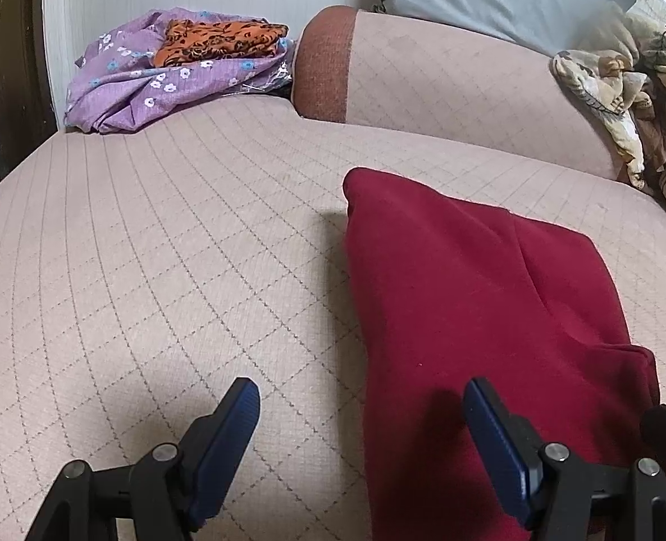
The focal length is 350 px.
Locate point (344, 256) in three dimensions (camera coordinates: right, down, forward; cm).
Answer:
(0.9, -1.2, 28.6)

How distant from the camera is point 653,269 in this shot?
1.057 feet

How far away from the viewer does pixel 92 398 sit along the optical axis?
167 millimetres

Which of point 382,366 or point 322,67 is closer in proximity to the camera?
point 382,366

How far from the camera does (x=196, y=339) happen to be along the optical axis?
21.3 centimetres

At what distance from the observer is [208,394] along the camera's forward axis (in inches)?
7.29

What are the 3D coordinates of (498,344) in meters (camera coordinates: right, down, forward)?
(0.080, 0.035, 0.150)

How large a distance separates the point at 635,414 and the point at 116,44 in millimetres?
928

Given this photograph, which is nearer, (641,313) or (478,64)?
(641,313)

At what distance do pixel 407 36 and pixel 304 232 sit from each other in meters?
0.467

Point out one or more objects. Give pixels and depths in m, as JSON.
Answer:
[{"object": "quilted bed", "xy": [153, 262], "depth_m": 0.262}, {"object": "folded red garment", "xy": [479, 340], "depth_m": 0.150}]

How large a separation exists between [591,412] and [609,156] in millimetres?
698

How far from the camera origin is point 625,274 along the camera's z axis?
1.016ft

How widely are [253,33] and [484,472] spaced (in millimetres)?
807

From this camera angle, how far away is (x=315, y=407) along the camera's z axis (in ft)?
0.610

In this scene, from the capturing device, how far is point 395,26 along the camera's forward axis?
516 millimetres

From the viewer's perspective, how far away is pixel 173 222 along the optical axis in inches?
11.90

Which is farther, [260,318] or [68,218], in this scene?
[68,218]
